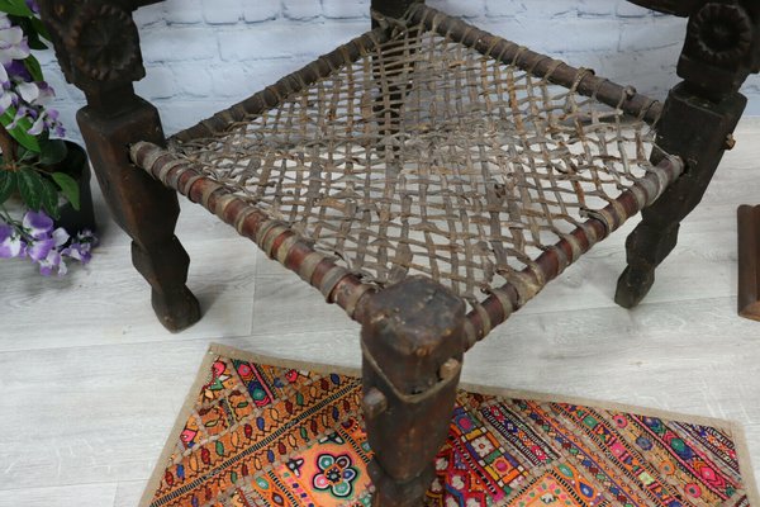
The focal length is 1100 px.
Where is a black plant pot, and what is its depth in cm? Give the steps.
Location: (82, 180)
Endpoints: (75, 143), (75, 235)
Size in pixels = 235 - 143 = 92 px
Physical size ≈ 11.7 cm
Distance from the camera = focal length * physical size / size in pixels = 1100 * 11.7 / 92 = 139.9 cm
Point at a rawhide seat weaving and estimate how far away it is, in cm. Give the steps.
Location: (428, 160)
Endpoints: (136, 152), (679, 164)
Size in pixels = sqrt((679 - 136)^2 + (164 - 152)^2) = 543 px
Physical size ≈ 58.2 cm
Distance from the camera = focal length * physical size / size in pixels = 1100 * 58.2 / 543 = 117.9 cm
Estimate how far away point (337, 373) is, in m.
1.270
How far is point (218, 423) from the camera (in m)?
1.219
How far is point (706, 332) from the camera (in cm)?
131.8
